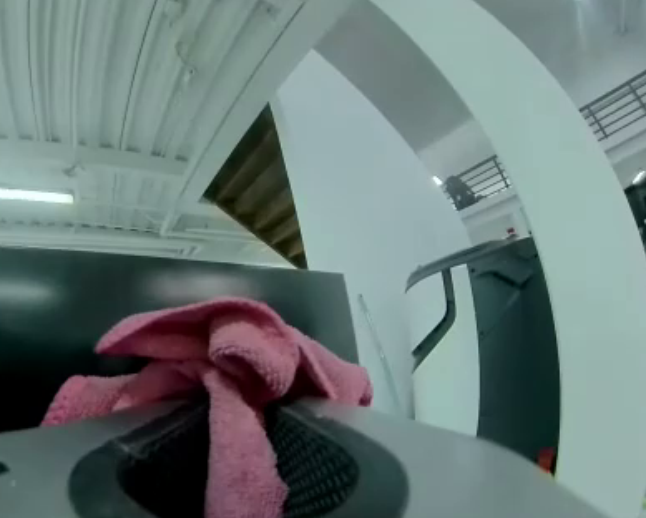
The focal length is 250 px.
sensor-to-pink cloth at x=230, y=377 distance	0.09 m
deeper of the spot at pixel x=422, y=281 and the spot at pixel x=259, y=223	the spot at pixel x=259, y=223
larger camera distance the spot at pixel x=173, y=165 or the spot at pixel x=173, y=219	the spot at pixel x=173, y=219
lens-to-spot at pixel x=47, y=211 distance	1.81 m
the spot at pixel x=68, y=146 depth from viewpoint	1.29 m
the spot at pixel x=259, y=186 depth (from camera)	2.45 m
